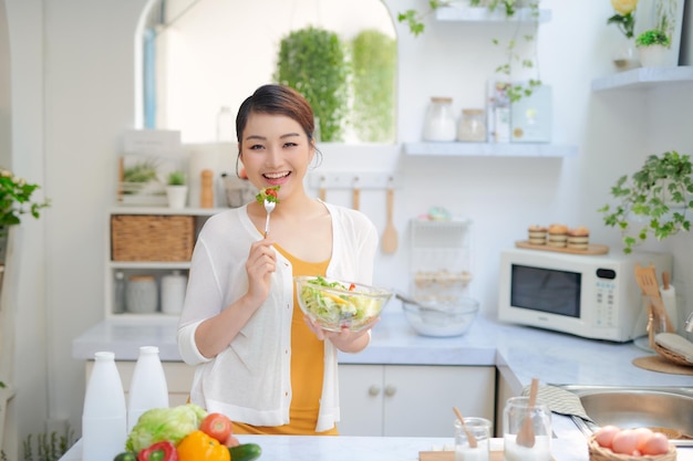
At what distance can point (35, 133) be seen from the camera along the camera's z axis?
11.2 feet

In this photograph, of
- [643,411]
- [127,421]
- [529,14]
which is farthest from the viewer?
[529,14]

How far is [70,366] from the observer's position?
3.50 metres

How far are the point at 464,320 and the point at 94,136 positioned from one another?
1.66 metres

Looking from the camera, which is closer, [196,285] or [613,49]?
[196,285]

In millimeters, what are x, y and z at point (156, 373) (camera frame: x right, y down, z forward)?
(-362, 273, 1625)

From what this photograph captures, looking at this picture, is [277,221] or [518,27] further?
[518,27]

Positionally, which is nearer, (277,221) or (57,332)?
(277,221)

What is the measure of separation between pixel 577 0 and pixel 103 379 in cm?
261

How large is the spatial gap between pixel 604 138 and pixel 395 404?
1.42m

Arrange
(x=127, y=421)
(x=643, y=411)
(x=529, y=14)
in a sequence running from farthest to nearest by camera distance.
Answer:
(x=529, y=14), (x=643, y=411), (x=127, y=421)

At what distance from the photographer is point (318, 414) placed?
199 cm

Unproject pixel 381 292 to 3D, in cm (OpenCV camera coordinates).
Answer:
(8, 14, 187)

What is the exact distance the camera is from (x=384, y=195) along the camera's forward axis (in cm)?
352

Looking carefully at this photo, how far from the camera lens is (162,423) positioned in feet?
4.71

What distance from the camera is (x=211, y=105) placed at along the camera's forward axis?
12.2 feet

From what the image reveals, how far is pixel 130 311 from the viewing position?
11.2 feet

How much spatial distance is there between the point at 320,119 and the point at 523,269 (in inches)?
40.8

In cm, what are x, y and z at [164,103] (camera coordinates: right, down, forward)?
(-79, -56, 371)

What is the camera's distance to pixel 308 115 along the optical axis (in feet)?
6.57

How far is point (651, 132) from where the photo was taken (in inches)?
134

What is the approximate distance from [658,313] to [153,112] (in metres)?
2.21

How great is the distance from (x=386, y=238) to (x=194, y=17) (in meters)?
1.28
